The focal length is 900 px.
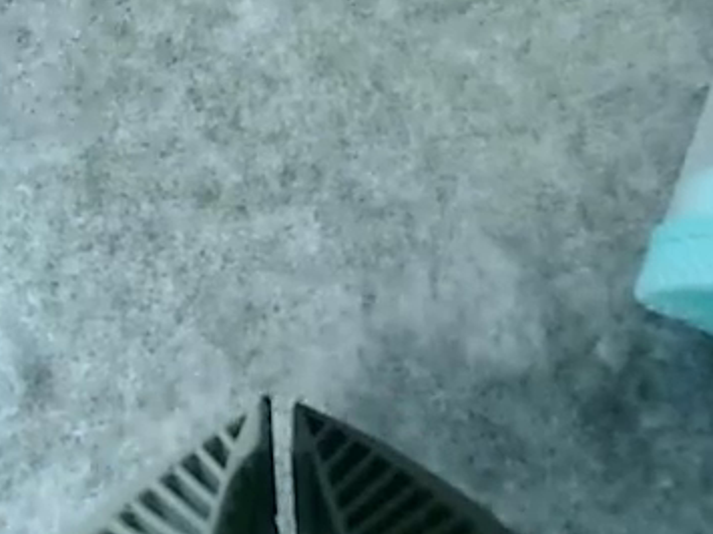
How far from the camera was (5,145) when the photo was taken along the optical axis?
0.185m

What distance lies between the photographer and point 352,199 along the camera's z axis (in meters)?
0.165

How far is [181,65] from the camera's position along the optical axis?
0.178m

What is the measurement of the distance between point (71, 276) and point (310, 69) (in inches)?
2.41

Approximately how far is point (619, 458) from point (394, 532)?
60 millimetres

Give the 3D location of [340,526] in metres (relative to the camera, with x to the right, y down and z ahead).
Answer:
(-0.002, 0.030, 0.105)

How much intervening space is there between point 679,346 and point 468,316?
3.5 centimetres

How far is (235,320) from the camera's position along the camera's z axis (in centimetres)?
16.7

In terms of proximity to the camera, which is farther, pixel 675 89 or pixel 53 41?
pixel 53 41

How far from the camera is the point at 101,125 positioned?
0.180m

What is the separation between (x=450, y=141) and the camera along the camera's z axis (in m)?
0.162

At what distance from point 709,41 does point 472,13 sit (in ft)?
0.134

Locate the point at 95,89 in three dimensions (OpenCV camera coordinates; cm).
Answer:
(-5.2, -3.5, 18.2)

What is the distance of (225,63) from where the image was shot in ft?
0.576

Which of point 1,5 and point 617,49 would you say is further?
point 1,5

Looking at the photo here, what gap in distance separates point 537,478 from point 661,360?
0.093ft

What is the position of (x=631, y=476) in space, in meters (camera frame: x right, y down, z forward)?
(0.045, 0.034, 0.147)

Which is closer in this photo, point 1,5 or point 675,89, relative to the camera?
point 675,89

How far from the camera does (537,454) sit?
0.495ft

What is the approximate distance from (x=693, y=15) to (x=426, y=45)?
46 mm

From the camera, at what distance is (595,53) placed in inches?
6.22
